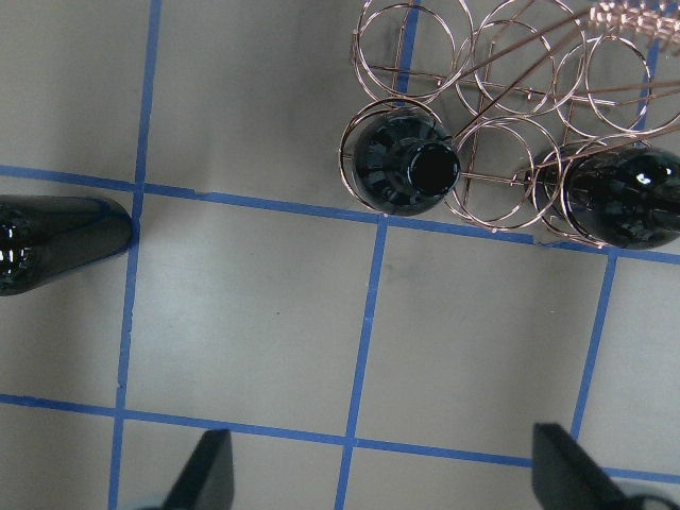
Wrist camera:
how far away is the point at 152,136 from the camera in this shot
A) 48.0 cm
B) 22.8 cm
A

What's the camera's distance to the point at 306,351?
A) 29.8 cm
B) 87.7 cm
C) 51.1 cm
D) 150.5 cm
C

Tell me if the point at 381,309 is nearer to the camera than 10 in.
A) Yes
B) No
B

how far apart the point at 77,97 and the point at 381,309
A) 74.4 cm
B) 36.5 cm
B

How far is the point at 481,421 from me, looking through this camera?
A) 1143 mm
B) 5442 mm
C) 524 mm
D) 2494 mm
C

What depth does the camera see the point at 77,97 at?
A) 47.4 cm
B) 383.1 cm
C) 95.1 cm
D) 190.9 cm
A

